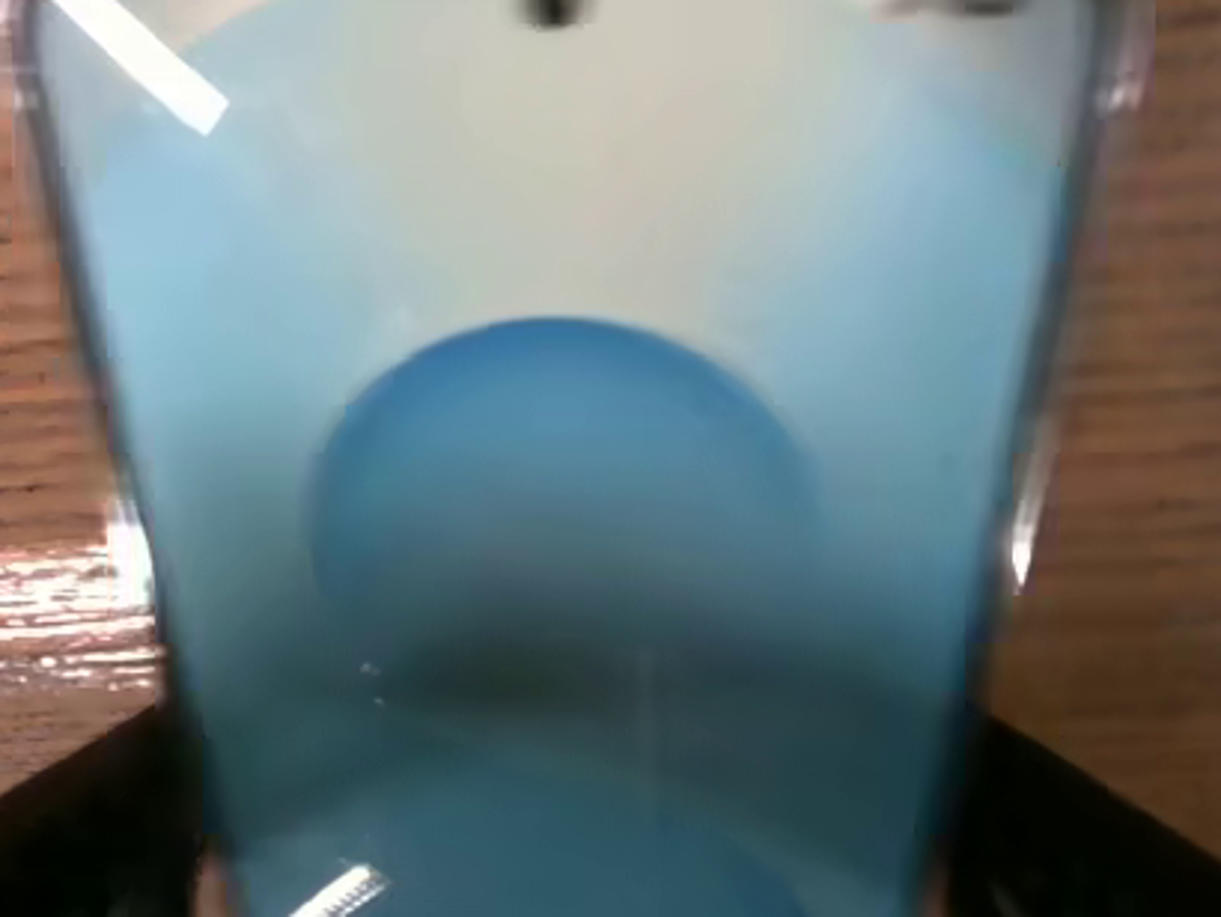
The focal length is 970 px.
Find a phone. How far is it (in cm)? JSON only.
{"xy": [570, 418], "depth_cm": 7.2}
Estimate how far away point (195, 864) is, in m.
0.092
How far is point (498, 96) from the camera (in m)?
0.063
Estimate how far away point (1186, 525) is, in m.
0.086
